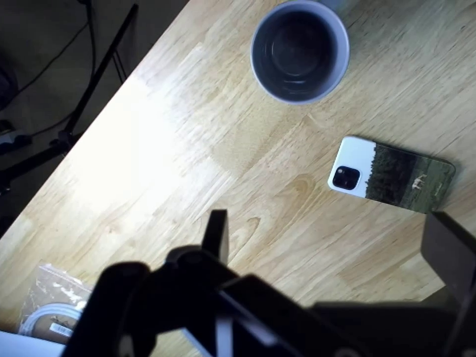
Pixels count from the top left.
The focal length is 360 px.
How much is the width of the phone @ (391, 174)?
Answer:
3.0 inches
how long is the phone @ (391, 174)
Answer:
6.1 inches
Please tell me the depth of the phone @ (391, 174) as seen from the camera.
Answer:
18.3 inches
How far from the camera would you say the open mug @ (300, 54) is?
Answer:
16.6 inches
